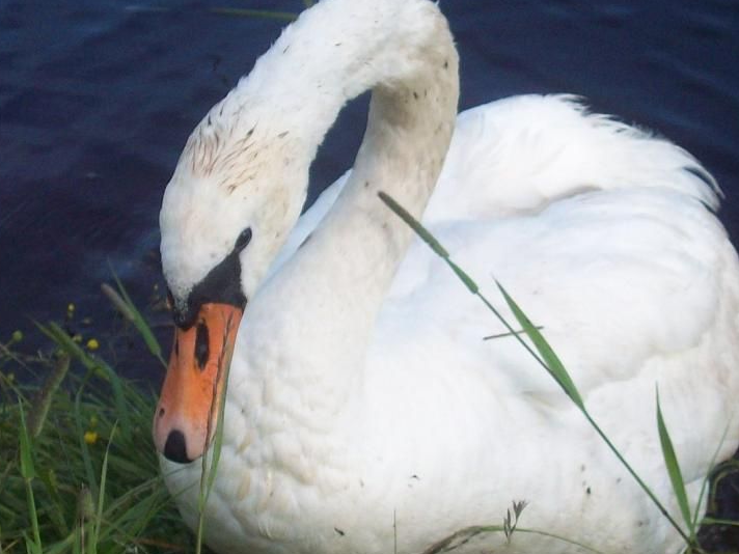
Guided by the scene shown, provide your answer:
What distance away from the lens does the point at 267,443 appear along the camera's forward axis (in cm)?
288

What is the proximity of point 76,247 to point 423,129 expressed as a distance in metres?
2.58

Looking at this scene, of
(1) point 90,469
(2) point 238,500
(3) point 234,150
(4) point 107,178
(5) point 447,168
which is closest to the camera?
(3) point 234,150

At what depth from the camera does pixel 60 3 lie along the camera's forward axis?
265 inches

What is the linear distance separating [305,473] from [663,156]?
2.07 metres

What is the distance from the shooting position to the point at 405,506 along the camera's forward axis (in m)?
2.94

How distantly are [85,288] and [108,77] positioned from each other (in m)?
1.32

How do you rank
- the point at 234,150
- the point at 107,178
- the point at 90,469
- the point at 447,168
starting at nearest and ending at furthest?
the point at 234,150 < the point at 90,469 < the point at 447,168 < the point at 107,178

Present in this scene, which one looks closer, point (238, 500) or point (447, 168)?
point (238, 500)

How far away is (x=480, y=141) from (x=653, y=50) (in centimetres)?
225

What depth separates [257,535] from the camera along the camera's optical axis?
2972mm

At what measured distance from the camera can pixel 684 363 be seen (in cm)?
372

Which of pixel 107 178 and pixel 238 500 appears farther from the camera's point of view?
pixel 107 178

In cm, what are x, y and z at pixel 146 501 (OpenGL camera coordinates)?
(-50, -50, -344)

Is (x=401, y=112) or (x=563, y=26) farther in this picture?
(x=563, y=26)

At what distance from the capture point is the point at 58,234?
560cm

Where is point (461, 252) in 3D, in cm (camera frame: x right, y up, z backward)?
(22, 6, -373)

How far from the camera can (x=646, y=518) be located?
3379mm

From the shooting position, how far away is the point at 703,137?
592 centimetres

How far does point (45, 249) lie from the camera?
5.53m

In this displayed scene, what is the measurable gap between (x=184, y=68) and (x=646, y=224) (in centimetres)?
290

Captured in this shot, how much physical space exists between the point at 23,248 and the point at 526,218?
2201mm

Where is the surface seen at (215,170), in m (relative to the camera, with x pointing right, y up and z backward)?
(-0.24, 0.17, -2.42)
